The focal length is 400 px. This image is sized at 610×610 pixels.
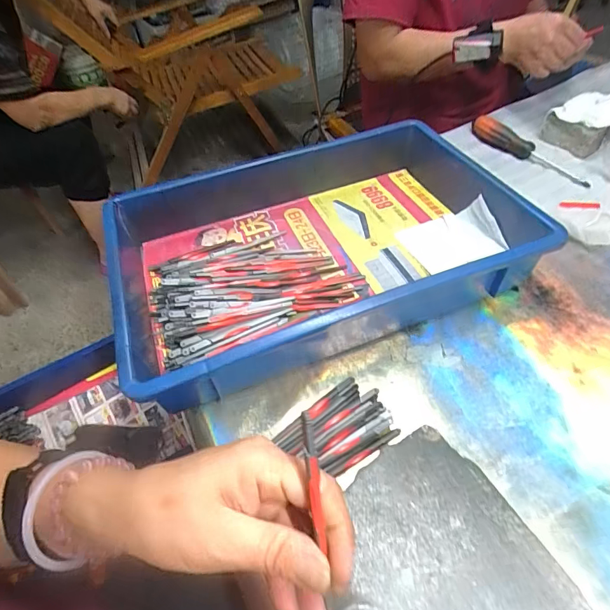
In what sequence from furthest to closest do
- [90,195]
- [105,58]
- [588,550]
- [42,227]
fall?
[42,227] → [105,58] → [90,195] → [588,550]

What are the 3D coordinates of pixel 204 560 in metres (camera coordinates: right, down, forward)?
(-0.047, 0.119, 0.186)

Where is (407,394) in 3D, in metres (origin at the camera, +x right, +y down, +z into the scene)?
(0.094, 0.082, 0.363)

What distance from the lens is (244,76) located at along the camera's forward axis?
5.346 feet

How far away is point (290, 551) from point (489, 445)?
212 mm

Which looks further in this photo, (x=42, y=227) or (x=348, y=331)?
(x=42, y=227)

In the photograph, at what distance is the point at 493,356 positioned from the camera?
1.254 feet

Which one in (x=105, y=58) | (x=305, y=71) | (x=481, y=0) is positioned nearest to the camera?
(x=481, y=0)

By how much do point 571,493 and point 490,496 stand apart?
0.10 m

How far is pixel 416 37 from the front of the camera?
63.5 cm

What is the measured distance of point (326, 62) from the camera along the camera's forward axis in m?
2.18

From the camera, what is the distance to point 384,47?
643 mm

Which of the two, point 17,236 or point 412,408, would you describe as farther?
point 17,236

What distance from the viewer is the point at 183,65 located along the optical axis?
148.4 cm

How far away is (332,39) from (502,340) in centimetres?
216.0

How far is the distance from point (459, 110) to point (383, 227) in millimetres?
405

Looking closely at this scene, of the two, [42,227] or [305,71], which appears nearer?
[42,227]

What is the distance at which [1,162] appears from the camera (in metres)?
1.03

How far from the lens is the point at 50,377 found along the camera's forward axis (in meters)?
0.70

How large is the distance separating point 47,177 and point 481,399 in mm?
1185

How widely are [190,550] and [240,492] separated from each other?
0.106 ft

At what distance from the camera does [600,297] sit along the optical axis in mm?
420

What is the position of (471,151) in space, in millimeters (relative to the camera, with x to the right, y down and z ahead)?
(262, -241, 625)
